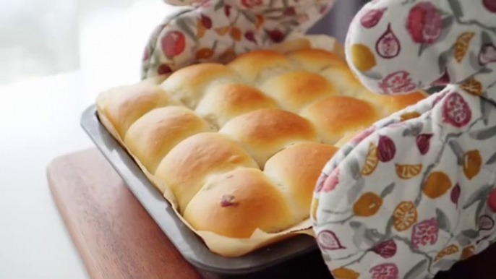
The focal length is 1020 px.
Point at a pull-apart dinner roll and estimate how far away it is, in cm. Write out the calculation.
Pixel: (239, 205)
Opposite edges: (187, 205), (288, 204)
Apparent size = √((288 - 187)² + (205 - 204)²) = 101 px
Actual size ≈ 6.5 cm
Distance = focal length × actual size / apparent size = 1020 × 6.5 / 101 = 65.6 cm
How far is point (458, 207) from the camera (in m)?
0.582
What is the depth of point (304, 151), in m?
0.701
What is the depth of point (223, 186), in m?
0.670
